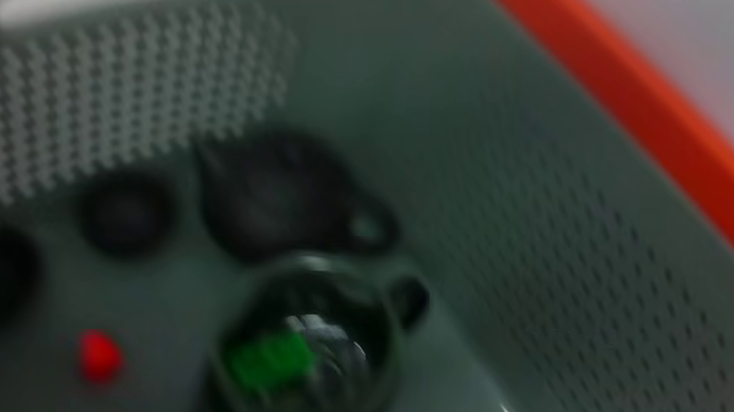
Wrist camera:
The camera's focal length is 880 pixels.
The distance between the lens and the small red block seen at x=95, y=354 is 0.398m.
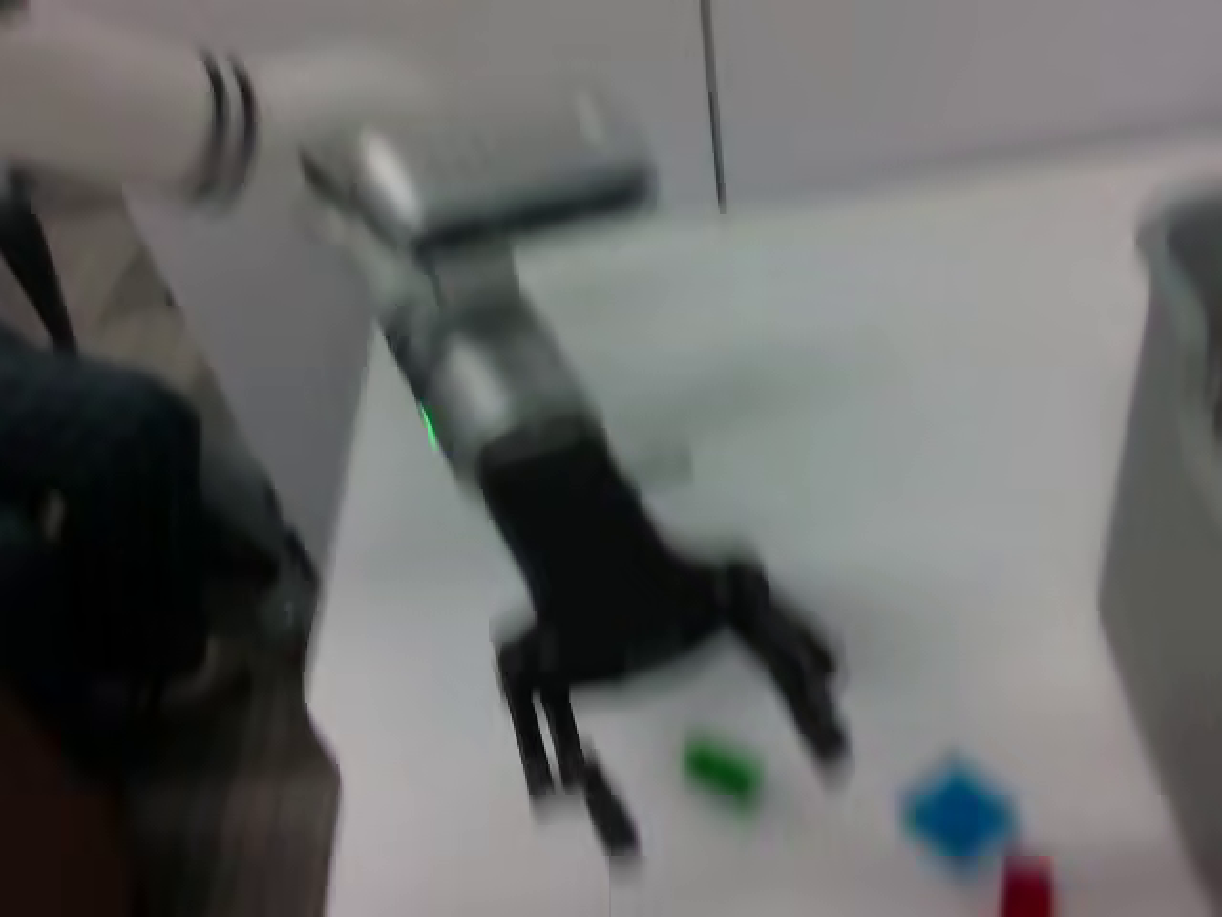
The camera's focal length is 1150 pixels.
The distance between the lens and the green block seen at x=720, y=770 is 0.453m.
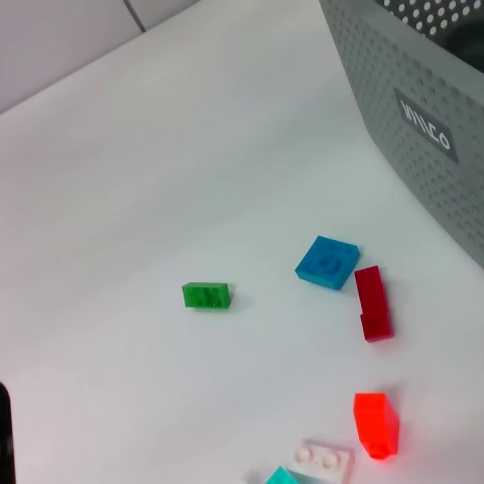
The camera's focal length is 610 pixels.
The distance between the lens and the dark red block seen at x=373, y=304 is 0.367m.
